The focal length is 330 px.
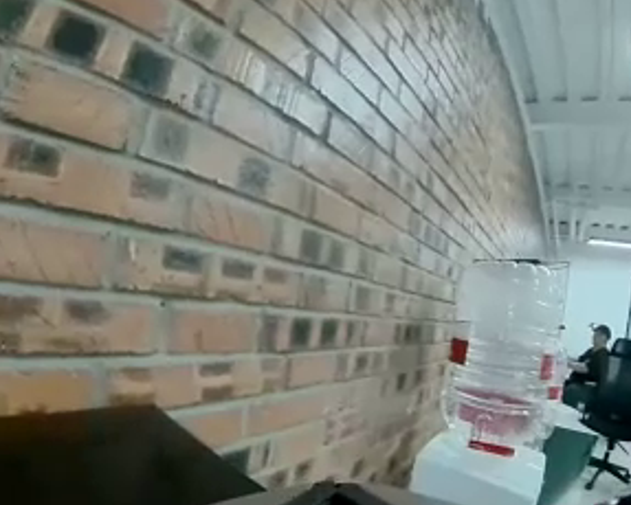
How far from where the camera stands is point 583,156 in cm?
275.6

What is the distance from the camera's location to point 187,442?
0.732 ft

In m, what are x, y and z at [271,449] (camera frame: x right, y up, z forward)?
(-0.066, -0.283, 0.424)

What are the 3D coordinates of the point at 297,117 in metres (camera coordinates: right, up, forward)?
(-0.023, 0.182, 0.438)

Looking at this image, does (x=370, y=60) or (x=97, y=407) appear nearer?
(x=97, y=407)

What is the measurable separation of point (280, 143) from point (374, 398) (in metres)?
0.525

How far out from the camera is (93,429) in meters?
0.214

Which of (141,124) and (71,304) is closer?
(71,304)

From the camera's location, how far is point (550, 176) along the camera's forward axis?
3321mm

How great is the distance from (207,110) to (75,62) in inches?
5.37

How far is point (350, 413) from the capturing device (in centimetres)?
57.9

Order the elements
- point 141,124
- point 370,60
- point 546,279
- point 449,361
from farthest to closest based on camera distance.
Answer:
point 449,361
point 546,279
point 370,60
point 141,124

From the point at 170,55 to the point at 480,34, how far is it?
1295 mm

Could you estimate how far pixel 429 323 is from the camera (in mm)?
840

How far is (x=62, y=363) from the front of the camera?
9.25 inches

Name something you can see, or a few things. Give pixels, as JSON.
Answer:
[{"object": "clear bottle", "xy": [508, 383]}]

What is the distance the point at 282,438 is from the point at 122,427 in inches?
10.91

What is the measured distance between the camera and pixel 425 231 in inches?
30.41
